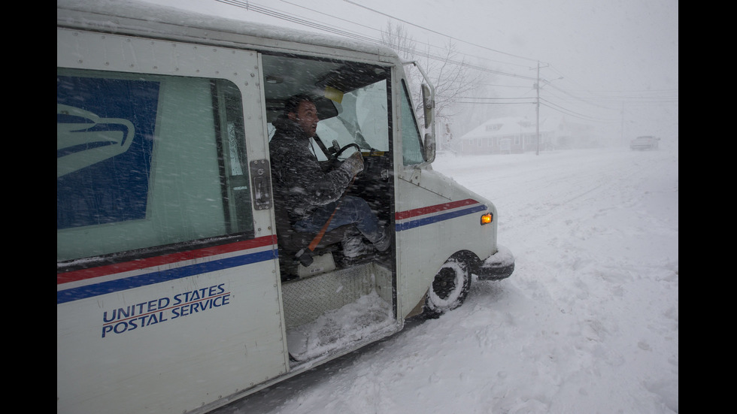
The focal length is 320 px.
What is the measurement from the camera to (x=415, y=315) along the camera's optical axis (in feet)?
10.8

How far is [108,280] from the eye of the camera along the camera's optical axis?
5.54 ft

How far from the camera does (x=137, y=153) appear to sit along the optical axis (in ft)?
5.87

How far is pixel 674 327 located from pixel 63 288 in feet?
15.4

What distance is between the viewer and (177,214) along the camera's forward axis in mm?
1923

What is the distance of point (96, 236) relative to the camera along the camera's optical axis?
171 centimetres

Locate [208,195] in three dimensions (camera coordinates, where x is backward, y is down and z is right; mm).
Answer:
(-2000, -70, -992)

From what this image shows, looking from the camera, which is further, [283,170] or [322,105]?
[322,105]

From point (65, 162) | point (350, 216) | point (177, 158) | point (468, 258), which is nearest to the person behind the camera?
point (65, 162)

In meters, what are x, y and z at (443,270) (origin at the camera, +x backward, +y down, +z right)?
(-3.47, 0.68, 0.81)

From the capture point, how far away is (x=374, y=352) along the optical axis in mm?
3014

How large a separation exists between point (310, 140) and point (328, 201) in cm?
141

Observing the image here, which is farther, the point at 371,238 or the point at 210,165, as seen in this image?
the point at 371,238

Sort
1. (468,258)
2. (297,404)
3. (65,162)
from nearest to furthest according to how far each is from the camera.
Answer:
(65,162)
(297,404)
(468,258)

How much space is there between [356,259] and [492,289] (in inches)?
76.0

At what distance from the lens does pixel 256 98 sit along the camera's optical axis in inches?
80.2

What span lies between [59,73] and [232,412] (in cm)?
239

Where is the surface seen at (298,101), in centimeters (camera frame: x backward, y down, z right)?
(-288, -95, -63)

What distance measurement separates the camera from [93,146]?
5.51ft

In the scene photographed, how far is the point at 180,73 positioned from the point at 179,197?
0.71 metres

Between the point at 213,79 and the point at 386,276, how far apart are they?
7.13 feet

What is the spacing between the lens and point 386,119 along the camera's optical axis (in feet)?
10.6
